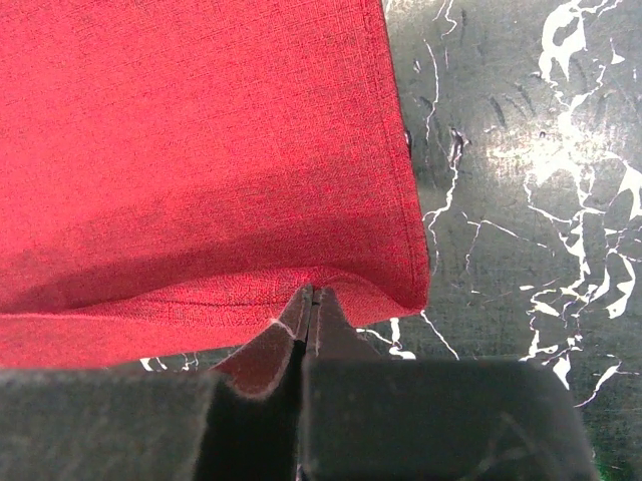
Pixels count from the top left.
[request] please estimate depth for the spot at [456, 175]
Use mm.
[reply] Maybe 201mm.
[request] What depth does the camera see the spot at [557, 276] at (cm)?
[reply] I'd estimate 21cm.
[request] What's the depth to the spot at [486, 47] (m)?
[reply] Somewhere near 0.17m.
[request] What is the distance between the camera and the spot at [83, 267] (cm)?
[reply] Estimated at 28cm.
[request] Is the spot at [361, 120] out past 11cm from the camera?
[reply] yes
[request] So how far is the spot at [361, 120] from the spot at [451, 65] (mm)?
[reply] Best guess: 45mm.
